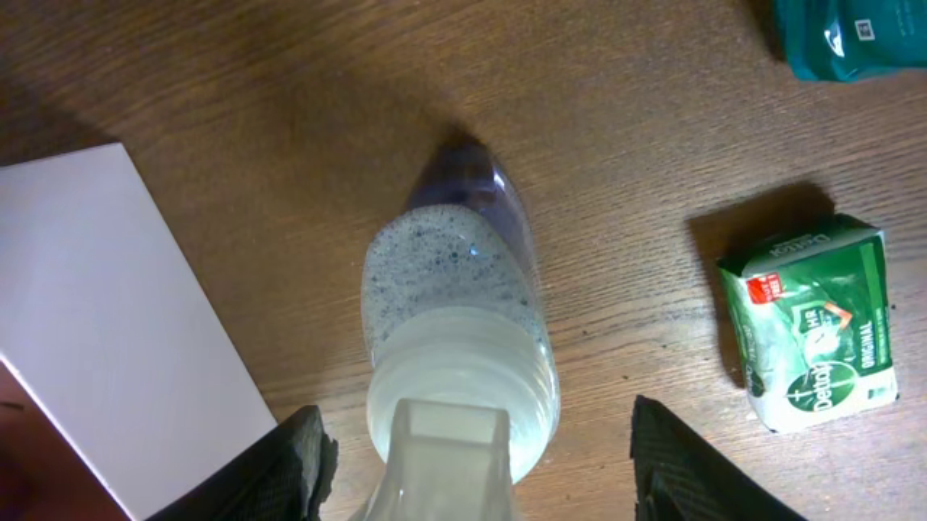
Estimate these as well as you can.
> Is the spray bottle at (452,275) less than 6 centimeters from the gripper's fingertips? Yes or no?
yes
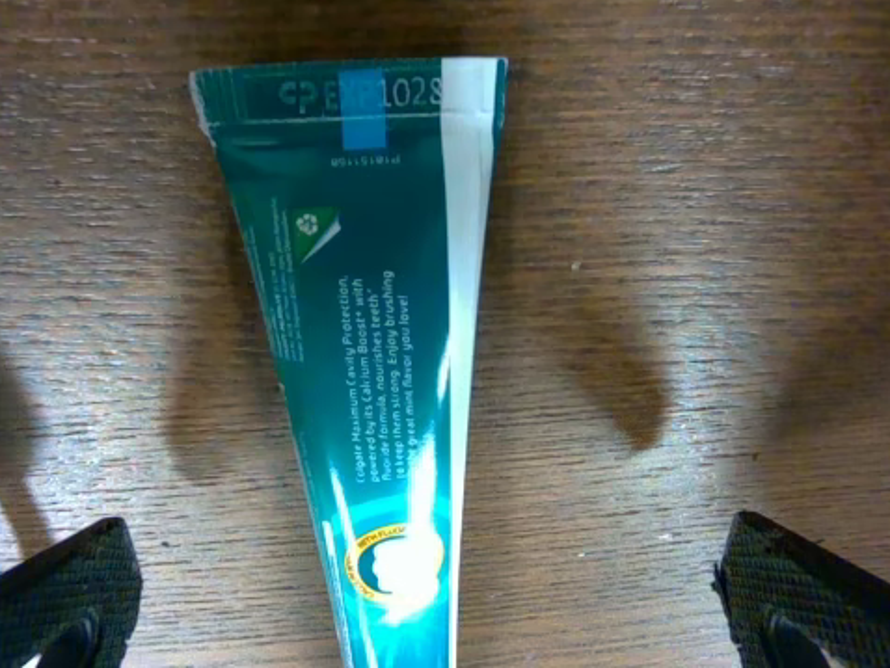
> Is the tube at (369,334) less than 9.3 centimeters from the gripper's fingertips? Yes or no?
yes
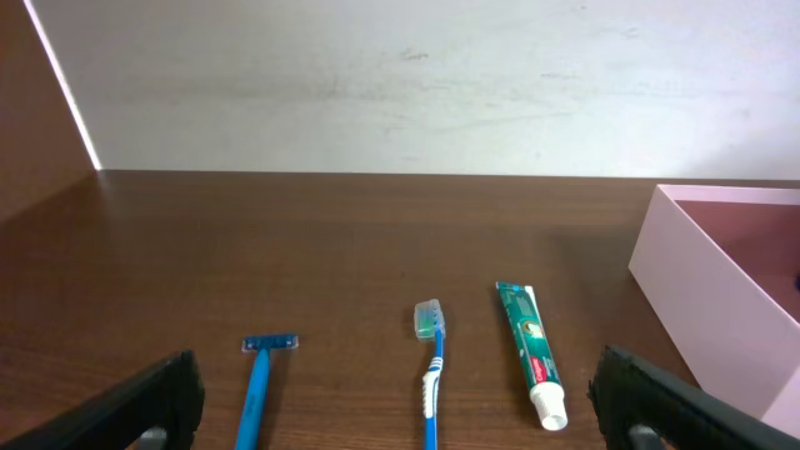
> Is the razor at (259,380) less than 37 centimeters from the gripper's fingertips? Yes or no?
yes
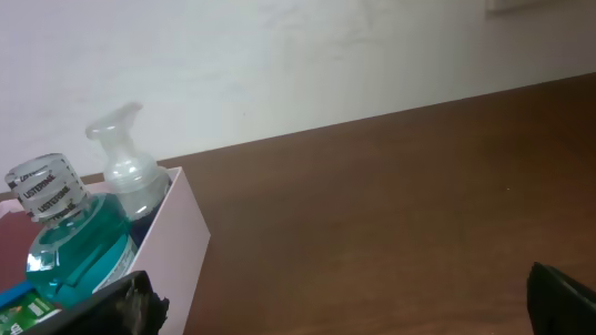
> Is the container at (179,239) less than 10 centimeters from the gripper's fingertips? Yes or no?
no
